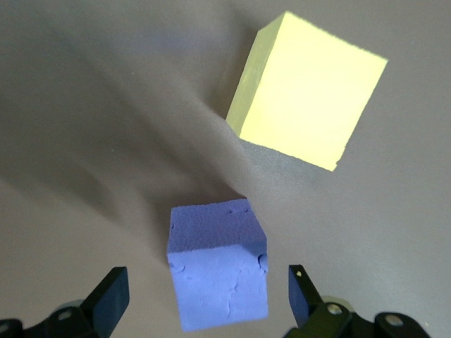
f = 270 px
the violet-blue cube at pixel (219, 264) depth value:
0.16 metres
